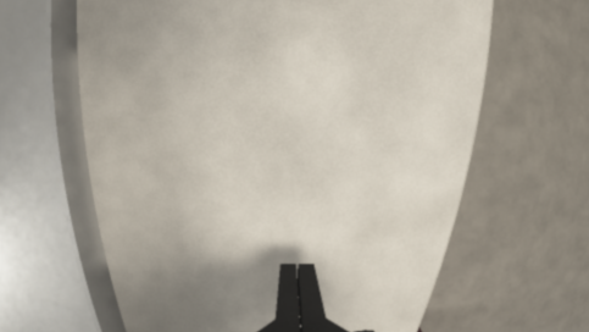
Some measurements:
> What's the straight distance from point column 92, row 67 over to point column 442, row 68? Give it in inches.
6.2
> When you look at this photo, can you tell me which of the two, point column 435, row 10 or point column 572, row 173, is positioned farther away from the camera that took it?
point column 572, row 173
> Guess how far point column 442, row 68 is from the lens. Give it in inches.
5.6
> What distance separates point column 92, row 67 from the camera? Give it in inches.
5.6
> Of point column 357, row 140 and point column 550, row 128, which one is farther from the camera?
point column 550, row 128
